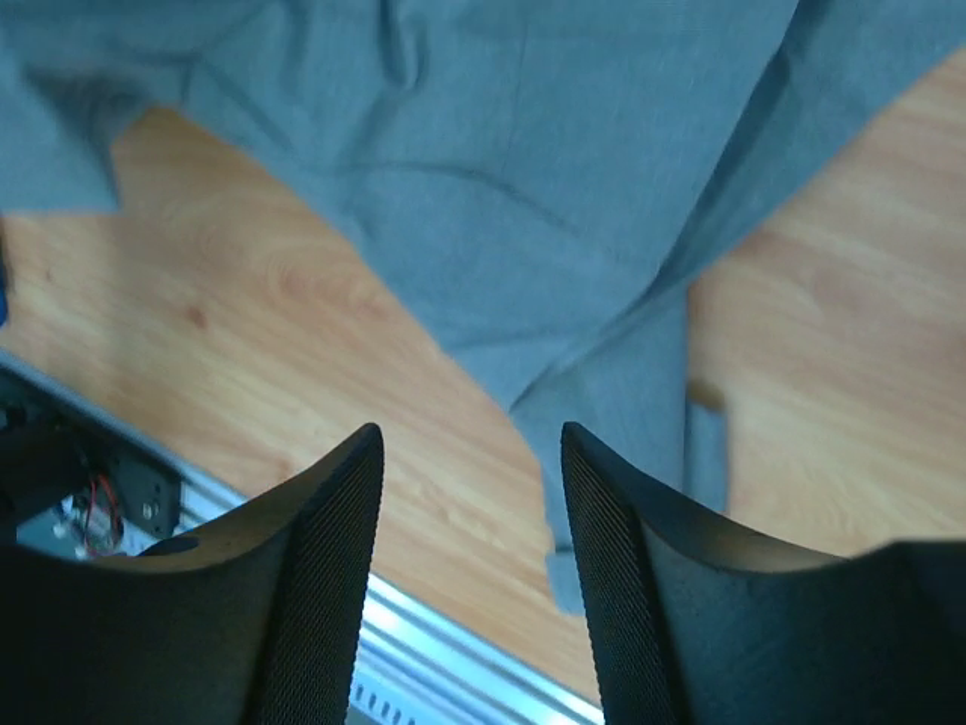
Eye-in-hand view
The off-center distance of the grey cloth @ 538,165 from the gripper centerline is 26 millimeters right.
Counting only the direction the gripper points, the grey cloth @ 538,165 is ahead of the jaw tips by 129 millimeters.
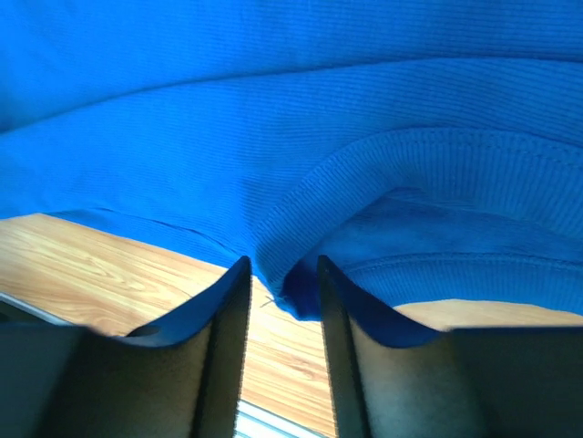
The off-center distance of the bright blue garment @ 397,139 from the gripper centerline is 39 millimeters right.
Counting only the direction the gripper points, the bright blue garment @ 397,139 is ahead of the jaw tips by 17 millimeters.
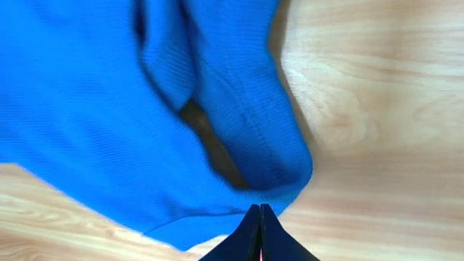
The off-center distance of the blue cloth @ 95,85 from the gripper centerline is 82 millimeters left.
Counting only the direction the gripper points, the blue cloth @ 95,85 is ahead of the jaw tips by 53 millimeters.
